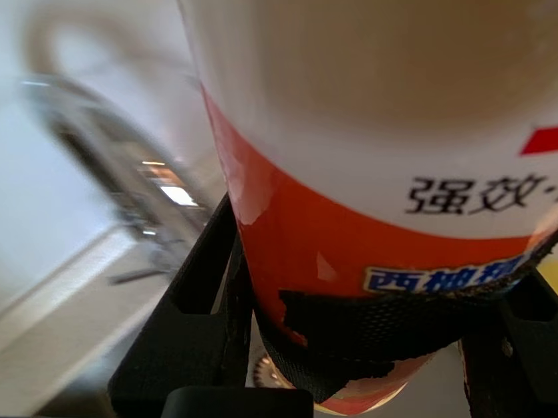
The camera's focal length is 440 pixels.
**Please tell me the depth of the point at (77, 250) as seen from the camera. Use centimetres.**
55.3

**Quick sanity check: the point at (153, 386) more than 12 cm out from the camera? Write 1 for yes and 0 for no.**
0

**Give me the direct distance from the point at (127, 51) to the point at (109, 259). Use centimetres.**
28.0

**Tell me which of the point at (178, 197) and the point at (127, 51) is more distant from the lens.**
point at (127, 51)

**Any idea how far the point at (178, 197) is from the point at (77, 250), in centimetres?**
32.3

